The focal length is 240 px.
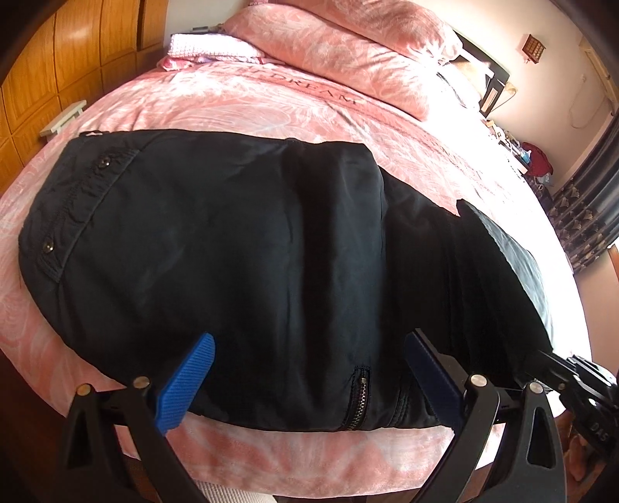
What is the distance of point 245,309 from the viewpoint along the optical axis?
127mm

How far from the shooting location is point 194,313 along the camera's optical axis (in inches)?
4.69

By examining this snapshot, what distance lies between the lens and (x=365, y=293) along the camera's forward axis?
0.498 ft

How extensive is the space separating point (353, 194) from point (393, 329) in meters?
0.10

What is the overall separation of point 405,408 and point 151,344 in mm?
157

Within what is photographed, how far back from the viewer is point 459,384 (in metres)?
0.06

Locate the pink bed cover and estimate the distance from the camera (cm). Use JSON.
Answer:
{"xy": [270, 101], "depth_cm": 33.3}

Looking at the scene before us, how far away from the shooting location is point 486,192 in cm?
41.5

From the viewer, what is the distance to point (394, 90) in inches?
18.17

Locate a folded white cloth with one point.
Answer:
[208,47]

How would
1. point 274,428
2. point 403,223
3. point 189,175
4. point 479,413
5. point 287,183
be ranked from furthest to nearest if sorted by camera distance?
point 403,223
point 287,183
point 189,175
point 274,428
point 479,413

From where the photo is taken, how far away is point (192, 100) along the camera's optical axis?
0.958 ft

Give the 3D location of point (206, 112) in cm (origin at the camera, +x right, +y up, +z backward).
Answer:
(-15.1, 22.1, -27.1)

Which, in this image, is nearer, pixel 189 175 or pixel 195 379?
pixel 195 379

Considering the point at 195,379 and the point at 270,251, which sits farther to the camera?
the point at 270,251

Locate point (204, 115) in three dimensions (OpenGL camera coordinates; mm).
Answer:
(-148, 207, -263)

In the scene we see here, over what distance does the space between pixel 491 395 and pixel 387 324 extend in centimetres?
10.2

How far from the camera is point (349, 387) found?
0.398 ft

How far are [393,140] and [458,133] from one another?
0.52 m
